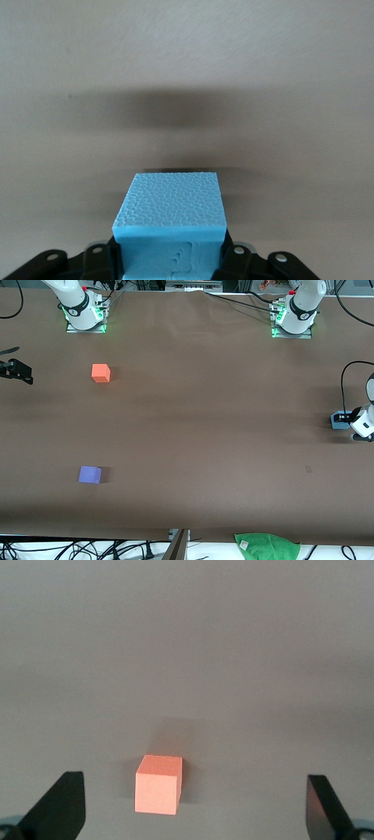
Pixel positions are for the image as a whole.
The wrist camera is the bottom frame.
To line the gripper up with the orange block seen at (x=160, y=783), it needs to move 0.077 m to the left.
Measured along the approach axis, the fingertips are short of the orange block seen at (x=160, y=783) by 0.362 m.
